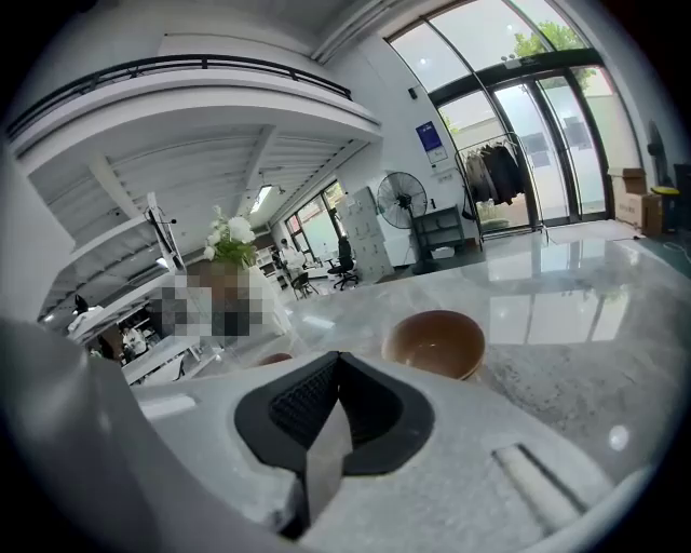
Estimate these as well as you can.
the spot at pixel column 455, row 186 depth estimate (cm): 214.2
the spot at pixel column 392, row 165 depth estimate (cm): 265.4
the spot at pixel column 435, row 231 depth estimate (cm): 254.4
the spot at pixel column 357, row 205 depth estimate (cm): 307.9
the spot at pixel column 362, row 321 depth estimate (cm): 36.4
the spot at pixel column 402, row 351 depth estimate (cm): 20.0
